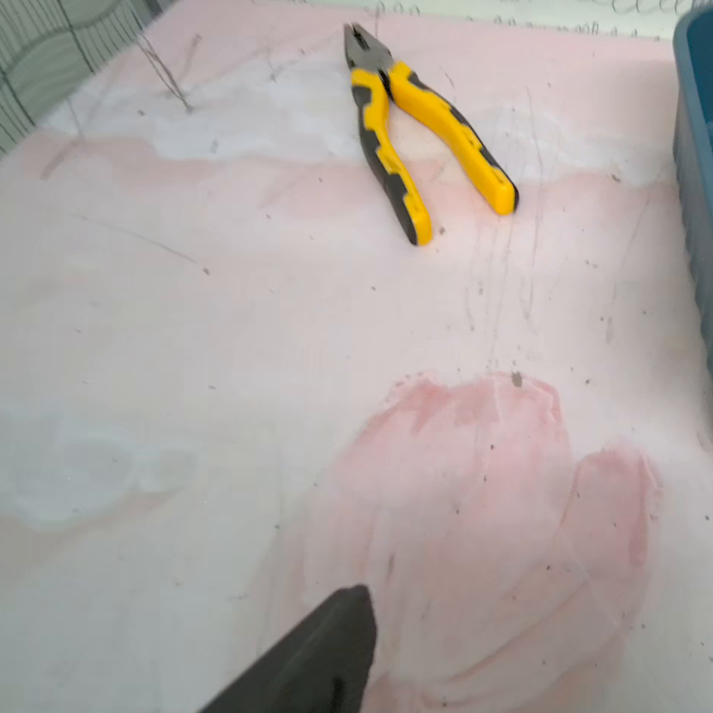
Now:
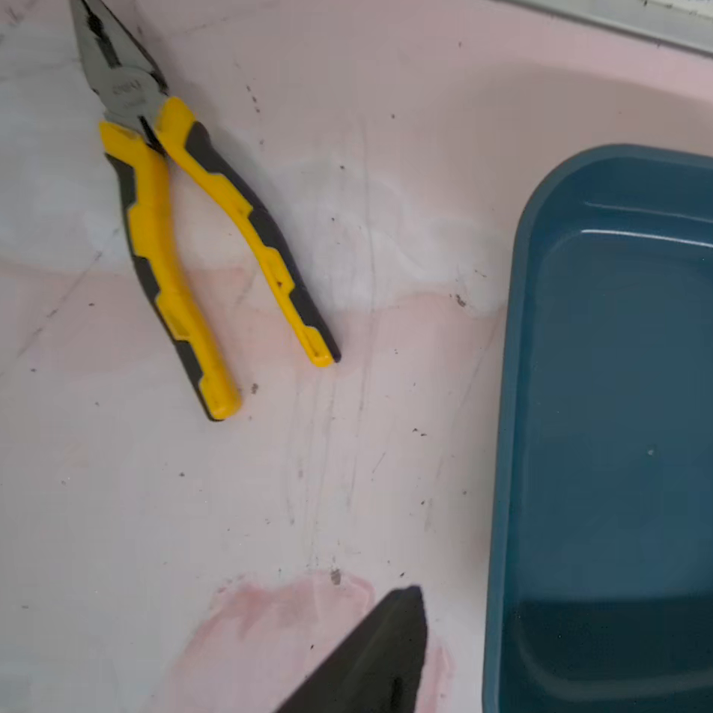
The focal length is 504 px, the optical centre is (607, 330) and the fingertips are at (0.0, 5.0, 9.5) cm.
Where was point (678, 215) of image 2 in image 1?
out of view
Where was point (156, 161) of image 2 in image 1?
[385, 91]
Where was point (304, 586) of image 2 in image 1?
[484, 385]
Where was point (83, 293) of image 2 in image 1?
[316, 174]
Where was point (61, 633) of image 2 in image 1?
[240, 413]
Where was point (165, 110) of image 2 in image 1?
[395, 64]
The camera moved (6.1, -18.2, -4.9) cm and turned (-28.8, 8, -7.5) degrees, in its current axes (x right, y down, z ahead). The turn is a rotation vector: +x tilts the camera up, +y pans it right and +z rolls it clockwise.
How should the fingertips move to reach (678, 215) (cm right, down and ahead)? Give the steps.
Match in image 1: out of view, so can't triangulate
Estimated depth ≈ 26.5 cm
Right of the camera ≈ 3.7 cm
Down from the camera ≈ -5.7 cm
Offset = (right, down, depth) − fingertips = (3.7, -5.7, 26.5) − (0.0, 5.0, 9.5) = (3.7, -10.7, 17.0) cm
Between the fingers? no
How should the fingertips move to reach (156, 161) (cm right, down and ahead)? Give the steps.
Match in image 1: (385, 91)
Lens distortion: small
Corrected for the turn = (385, 91) rotated by (28.8, -8, 7.5) degrees = (203, -498)
Disparity in y = -498 − 161 = -659 px
Pixels from centre = -498 − 330 = -828 px
Depth = (focal length × move down − pixels from centre × move ahead) / disparity = (504 × (-18.2) − (-828) × (-4.9)) / (-659) = (-9172.8 − 4057.2) / (-659) = -13230 / (-659) = 20.1 cm
Right of the camera ≈ -18.0 cm
Down from the camera ≈ -6.3 cm
Offset = (right, down, depth) − fingertips = (-18.0, -6.3, 20.1) − (0.0, 5.0, 9.5) = (-18.0, -11.3, 10.6) cm
Between the fingers? no
